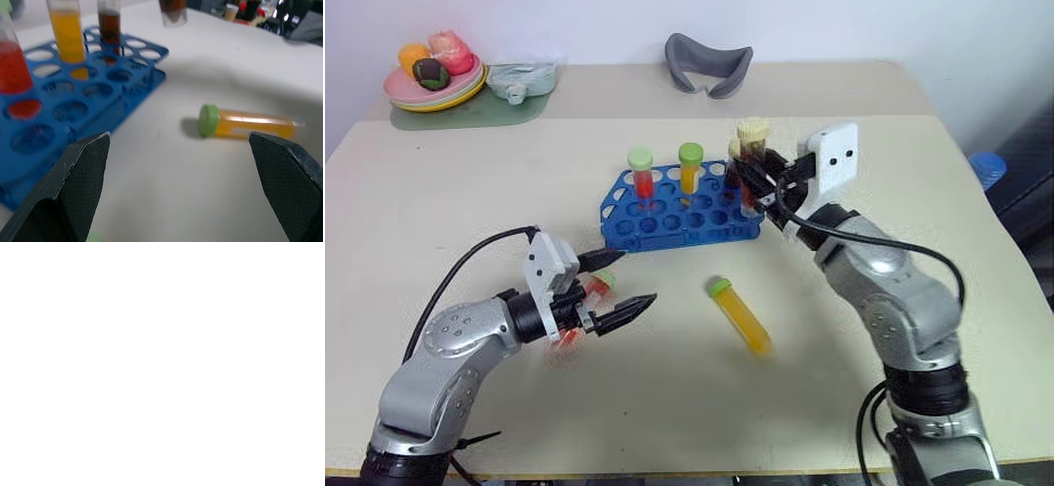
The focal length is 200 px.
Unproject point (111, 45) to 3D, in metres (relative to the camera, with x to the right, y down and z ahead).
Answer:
(-0.066, -0.102, 0.266)

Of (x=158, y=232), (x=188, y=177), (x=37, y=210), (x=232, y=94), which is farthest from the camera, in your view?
(x=232, y=94)

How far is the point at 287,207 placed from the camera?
0.234ft

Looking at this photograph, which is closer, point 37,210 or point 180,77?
point 37,210

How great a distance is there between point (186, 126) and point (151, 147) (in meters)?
0.053

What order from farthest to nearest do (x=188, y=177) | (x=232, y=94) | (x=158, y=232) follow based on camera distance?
(x=232, y=94)
(x=188, y=177)
(x=158, y=232)

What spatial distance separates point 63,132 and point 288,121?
22.7cm

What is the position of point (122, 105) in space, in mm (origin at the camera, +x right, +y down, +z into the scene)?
(-40, -17, 211)

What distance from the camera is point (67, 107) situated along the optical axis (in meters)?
0.174

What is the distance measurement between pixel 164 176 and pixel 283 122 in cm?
14.6

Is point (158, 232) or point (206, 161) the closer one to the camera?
point (158, 232)

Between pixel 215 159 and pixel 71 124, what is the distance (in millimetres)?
135

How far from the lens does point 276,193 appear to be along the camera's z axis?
78 mm

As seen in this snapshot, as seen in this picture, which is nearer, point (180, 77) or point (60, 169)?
point (60, 169)

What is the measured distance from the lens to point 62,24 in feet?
0.640

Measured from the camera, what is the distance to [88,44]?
0.870 feet

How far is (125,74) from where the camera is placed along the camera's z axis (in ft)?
0.733

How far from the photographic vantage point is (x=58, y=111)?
16.7cm

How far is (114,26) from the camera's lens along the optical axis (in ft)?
0.850

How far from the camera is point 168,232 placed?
0.142m

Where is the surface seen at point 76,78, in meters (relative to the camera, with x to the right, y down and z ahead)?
(-0.090, -0.047, 0.214)

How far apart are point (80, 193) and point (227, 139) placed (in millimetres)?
184

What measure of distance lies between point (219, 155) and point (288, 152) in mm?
135
